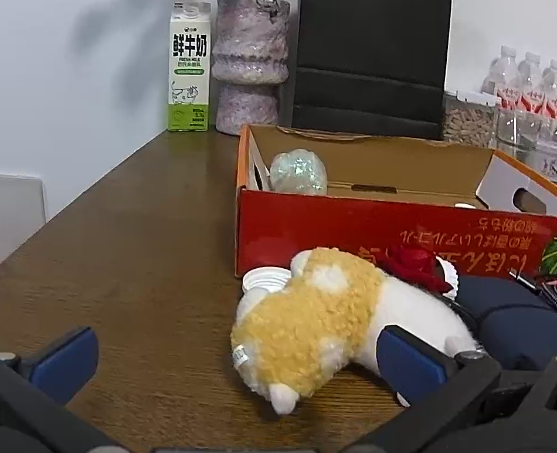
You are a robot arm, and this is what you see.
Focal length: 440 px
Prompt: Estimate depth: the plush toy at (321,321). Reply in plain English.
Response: Measured from the camera, the plush toy at (321,321) is 21.4 cm away.

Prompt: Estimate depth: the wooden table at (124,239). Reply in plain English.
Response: Measured from the camera, the wooden table at (124,239) is 37.6 cm away.

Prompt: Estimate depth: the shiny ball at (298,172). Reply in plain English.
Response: Measured from the camera, the shiny ball at (298,172) is 45.1 cm away.

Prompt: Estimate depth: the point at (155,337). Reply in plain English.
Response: Measured from the camera, the point at (155,337) is 26.2 cm away.

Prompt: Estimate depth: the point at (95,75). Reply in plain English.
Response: Measured from the camera, the point at (95,75) is 83.4 cm away.

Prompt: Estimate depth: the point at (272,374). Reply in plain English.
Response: Measured from the camera, the point at (272,374) is 19.8 cm away.

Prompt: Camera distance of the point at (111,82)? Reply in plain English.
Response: The photo places the point at (111,82) at a depth of 83.8 cm.

